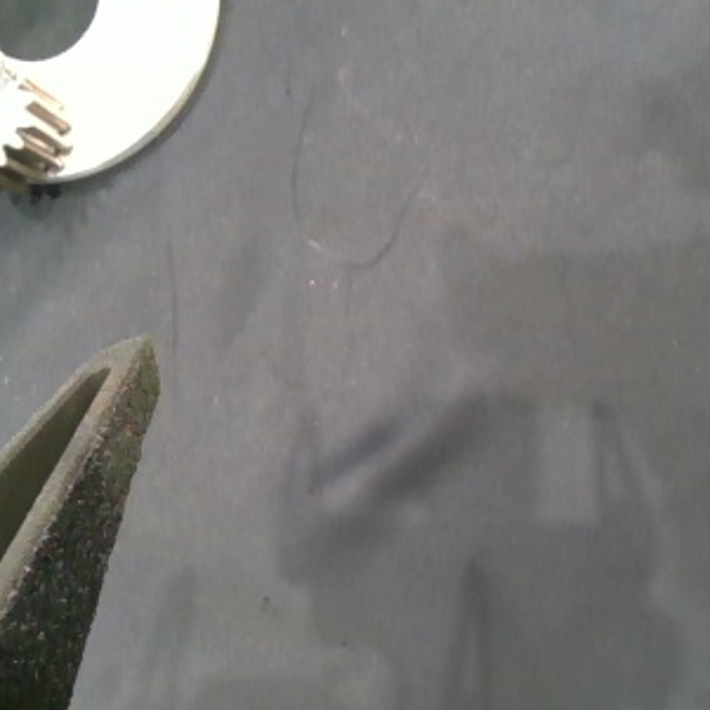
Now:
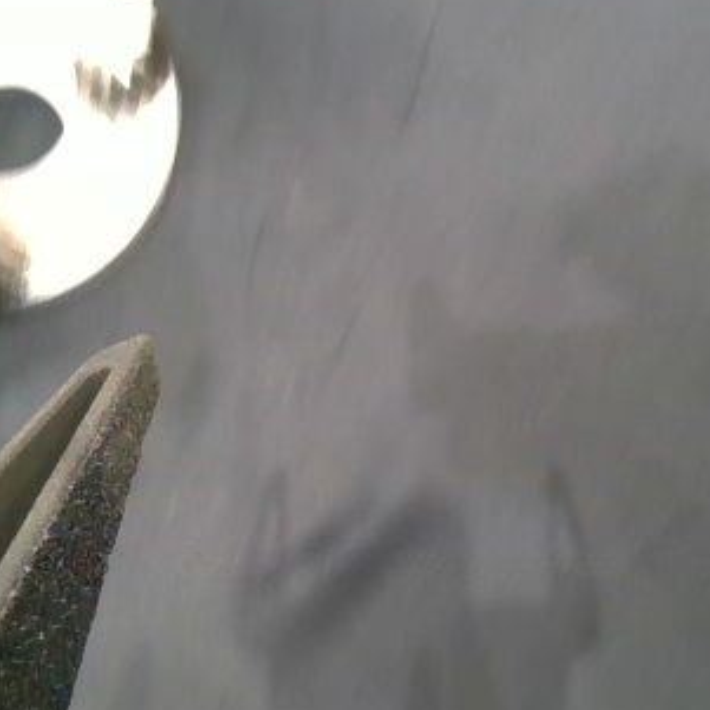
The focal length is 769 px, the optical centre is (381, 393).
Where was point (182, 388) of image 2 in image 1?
[225, 278]
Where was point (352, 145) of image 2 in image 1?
[411, 8]
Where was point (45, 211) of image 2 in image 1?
[80, 85]
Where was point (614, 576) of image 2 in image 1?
[681, 491]
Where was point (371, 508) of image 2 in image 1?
[422, 410]
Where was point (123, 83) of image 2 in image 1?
out of view
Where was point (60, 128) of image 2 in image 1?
out of view
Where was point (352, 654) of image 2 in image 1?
[398, 560]
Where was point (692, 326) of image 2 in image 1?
out of view
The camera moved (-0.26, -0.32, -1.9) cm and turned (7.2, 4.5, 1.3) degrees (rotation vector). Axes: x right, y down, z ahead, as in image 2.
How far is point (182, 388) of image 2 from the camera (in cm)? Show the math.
Match in image 1: (225, 278)
Lens distortion: small
Corrected for the turn = (225, 278) rotated by (-7.2, -4.5, -1.3) degrees = (161, 379)
Shift in x = 161 - 182 = -21 px
Pixels from centre = 161 - 381 = -220 px
Depth = (focal length × move right - pixels from centre × move ahead) / shift = (769 × (-0.26) - (-220) × (-1.9)) / (-21) = (-199.94 - 418) / (-21) = -617.94 / (-21) = 29.4 cm
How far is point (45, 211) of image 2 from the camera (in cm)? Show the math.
Match in image 1: (80, 85)
Lens distortion: small
Corrected for the turn = (80, 85) rotated by (-7.2, -4.5, -1.3) degrees = (16, 191)
Shift in x = 16 - 45 = -29 px
Pixels from centre = 16 - 381 = -365 px
Depth = (focal length × move right - pixels from centre × move ahead) / shift = (769 × (-0.26) - (-365) × (-1.9)) / (-29) = (-199.94 - 693.5) / (-29) = -893.44 / (-29) = 30.8 cm
